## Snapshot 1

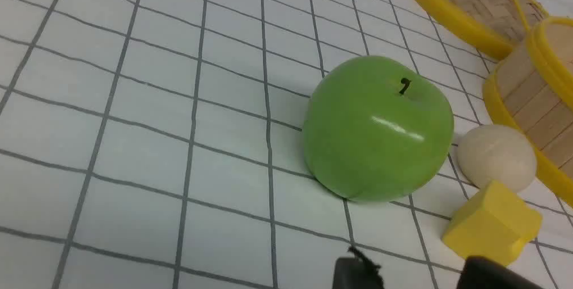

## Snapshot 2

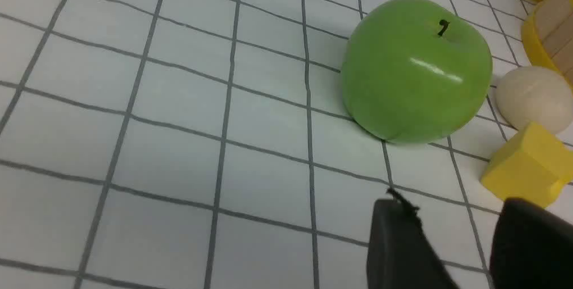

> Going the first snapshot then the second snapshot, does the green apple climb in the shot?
yes
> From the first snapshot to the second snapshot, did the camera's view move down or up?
down
